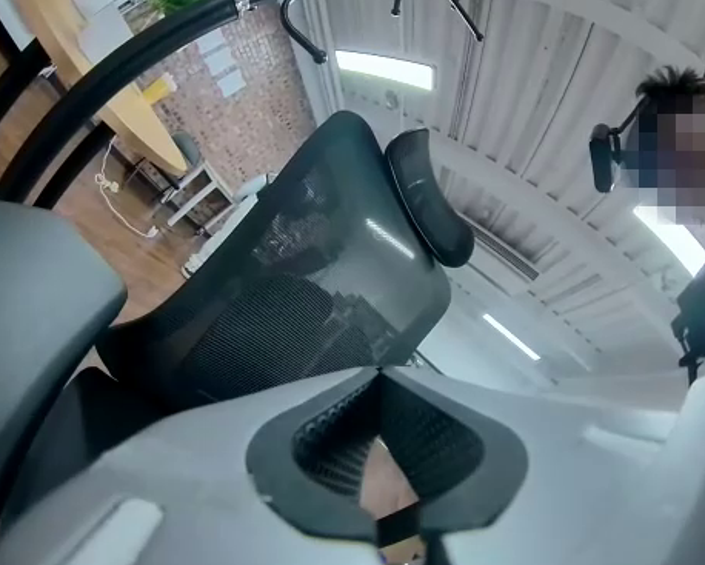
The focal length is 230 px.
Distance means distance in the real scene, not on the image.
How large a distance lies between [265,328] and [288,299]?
0.048 m

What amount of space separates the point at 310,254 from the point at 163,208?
113.70 inches

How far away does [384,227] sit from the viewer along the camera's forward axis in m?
0.398

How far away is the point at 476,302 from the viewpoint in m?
3.728

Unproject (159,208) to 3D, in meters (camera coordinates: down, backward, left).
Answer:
(-0.719, -2.053, 2.106)

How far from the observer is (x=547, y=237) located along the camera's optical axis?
2.000m

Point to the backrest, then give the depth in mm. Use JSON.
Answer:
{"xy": [287, 296], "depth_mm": 306}

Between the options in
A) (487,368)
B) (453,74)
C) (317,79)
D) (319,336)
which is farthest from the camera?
(487,368)

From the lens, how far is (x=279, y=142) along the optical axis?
8.971 ft

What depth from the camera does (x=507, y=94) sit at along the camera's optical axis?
1.263 m

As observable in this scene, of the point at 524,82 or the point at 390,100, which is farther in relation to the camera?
the point at 390,100

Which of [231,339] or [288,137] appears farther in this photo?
[288,137]

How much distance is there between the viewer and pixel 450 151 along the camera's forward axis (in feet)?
6.888

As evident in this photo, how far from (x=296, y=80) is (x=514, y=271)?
3567 mm

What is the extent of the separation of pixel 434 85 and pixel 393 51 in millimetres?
935

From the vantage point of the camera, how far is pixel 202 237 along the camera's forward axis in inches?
107.46

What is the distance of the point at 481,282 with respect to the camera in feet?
10.238

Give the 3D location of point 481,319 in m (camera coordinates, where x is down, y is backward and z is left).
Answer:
(0.695, -3.714, -2.209)
